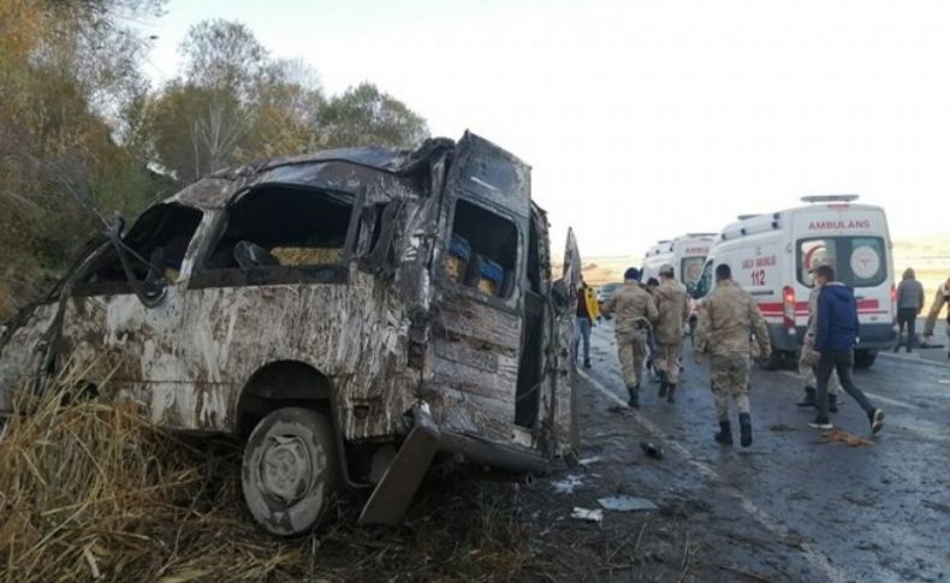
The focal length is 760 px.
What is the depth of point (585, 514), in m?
5.086
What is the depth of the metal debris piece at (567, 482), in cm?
589.3
